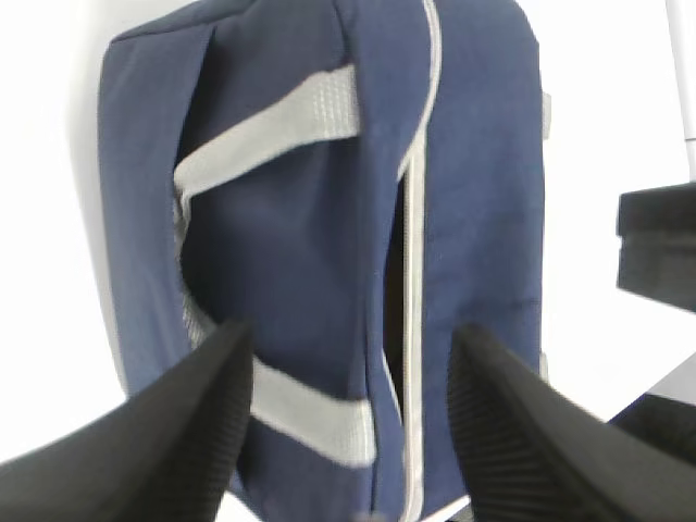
[request] what depth is point (57,165) at
[a] 0.32 m
[b] 0.19 m
[reply] a
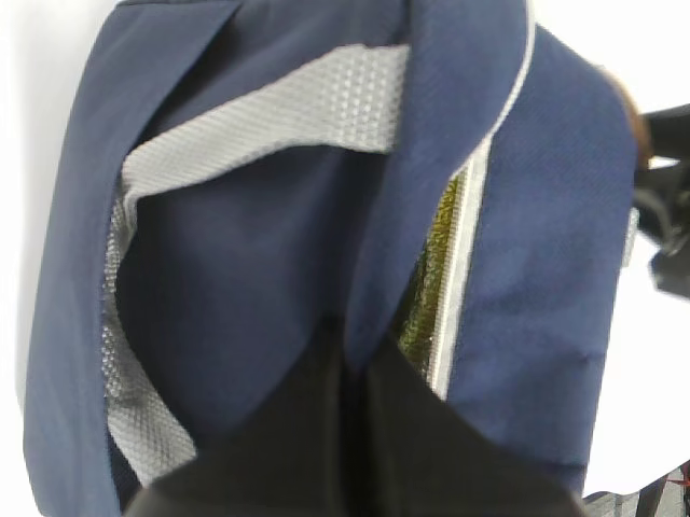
[request] what depth is point (330,316) at
[a] 0.04 m
[b] 0.07 m
[c] 0.12 m
[reply] c
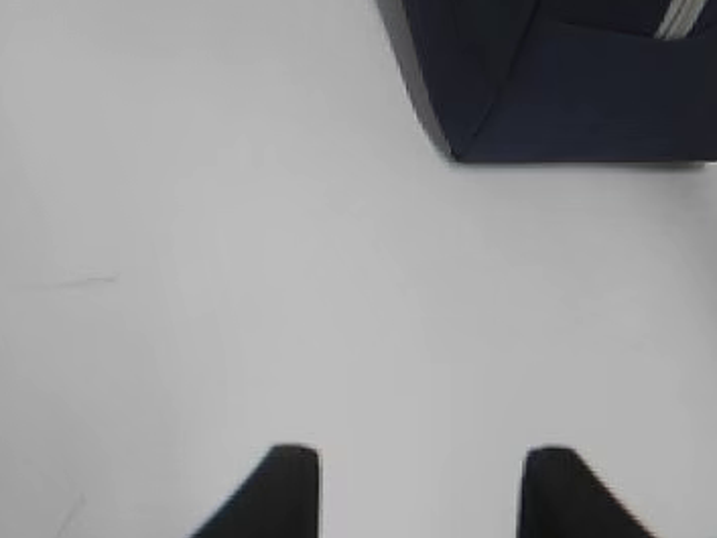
[request] what depth is point (380,175) at
[a] 0.69 m
[b] 0.45 m
[reply] b
